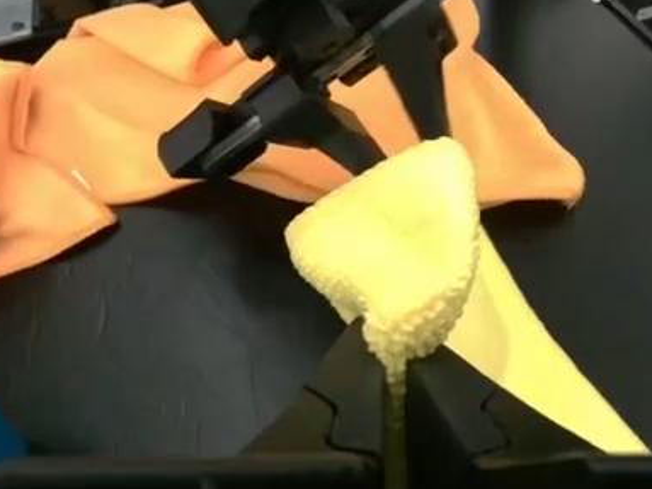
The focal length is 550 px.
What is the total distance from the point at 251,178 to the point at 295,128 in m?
0.089

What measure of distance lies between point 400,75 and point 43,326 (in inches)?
8.62

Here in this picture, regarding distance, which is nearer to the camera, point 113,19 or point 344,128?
point 344,128

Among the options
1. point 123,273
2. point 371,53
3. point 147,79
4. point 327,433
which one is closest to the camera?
point 327,433

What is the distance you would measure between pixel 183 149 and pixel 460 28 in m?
0.197

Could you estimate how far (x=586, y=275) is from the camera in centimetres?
27.2

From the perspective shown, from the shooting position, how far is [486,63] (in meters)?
0.342

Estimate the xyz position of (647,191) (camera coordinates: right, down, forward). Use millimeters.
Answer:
(177, -29, 297)

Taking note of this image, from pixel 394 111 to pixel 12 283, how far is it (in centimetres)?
23.8

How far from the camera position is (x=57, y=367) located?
273 millimetres

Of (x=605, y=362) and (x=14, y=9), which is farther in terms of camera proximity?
(x=14, y=9)

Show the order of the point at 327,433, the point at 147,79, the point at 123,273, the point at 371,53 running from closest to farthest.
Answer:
1. the point at 327,433
2. the point at 371,53
3. the point at 123,273
4. the point at 147,79

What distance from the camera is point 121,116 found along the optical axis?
351 mm

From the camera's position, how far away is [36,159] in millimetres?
346

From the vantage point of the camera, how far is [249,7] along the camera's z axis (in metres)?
0.190

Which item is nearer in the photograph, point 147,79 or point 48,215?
point 48,215

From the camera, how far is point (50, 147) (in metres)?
0.351

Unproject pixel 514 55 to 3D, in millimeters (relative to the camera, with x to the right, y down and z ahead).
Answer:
(129, -129, 373)

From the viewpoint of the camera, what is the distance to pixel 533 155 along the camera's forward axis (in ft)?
0.980

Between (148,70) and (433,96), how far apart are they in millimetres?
240

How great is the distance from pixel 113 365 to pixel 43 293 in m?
0.065

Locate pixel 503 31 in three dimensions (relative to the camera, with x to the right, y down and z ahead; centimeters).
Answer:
(12.6, -15.1, 38.9)

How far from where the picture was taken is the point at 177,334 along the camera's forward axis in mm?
277
